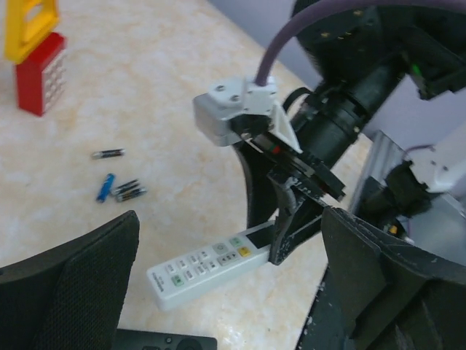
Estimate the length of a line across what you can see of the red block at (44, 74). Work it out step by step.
Real span ≈ 6.0 cm
Opposite edges: (15, 74), (63, 74)
Apparent span = 63 - 15 = 48 px
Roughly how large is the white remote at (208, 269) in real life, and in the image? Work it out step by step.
Real span ≈ 11.6 cm
Opposite edges: (154, 291), (269, 245)
Apparent span = √((269 - 154)² + (291 - 245)²) = 124 px
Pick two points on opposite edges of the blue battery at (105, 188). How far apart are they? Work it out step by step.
Real span ≈ 4.2 cm
Opposite edges: (100, 202), (112, 173)
Apparent span = √((112 - 100)² + (202 - 173)²) = 31 px
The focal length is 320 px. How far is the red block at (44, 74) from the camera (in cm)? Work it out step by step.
Depth = focal length × real span / apparent span = 320 × 6.0 / 48 = 40.0 cm
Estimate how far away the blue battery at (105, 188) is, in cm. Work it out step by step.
Depth = focal length × real span / apparent span = 320 × 4.2 / 31 = 43.4 cm
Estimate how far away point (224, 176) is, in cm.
53.0
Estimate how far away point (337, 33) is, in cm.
19.5
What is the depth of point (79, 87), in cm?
49.0
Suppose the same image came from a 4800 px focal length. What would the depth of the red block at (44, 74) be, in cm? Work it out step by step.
Depth = focal length × real span / apparent span = 4800 × 6.0 / 48 = 600.0 cm
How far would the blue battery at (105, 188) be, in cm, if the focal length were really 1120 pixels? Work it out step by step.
Depth = focal length × real span / apparent span = 1120 × 4.2 / 31 = 151.7 cm
